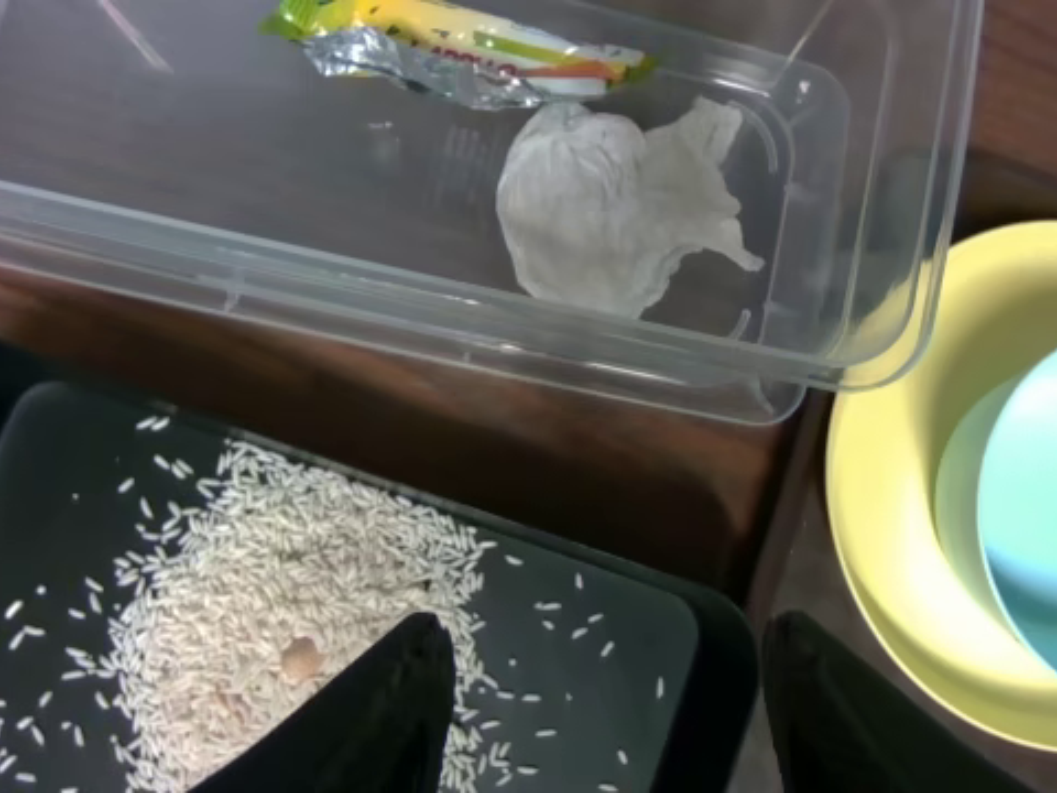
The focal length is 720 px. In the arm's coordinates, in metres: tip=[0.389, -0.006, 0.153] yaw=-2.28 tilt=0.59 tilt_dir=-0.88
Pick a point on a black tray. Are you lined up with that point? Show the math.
Black tray: at (16, 430)
Spot straight below the gripper: (549, 550)
Offset right in the picture ≈ -0.182 m
Offset up in the picture ≈ 0.039 m
Picture right, in the arm's axes = (cos(yaw), sin(yaw)) = (cos(-2.28), sin(-2.28)) = (-0.651, -0.759)
Picture up, in the arm's axes = (-sin(yaw), cos(yaw)) = (0.759, -0.651)
Move = offset right · picture right + offset up · picture up = -0.182 · (-0.651, -0.759) + 0.039 · (0.759, -0.651) = (0.148, 0.113) m
Goal = tip + move = (0.389, -0.006) + (0.148, 0.113) = (0.537, 0.107) m
Distance to move = √(0.148² + 0.113²) = 0.186 m
Lined up (within 0.02 m)? 0.186 ≥ 0.02, so no
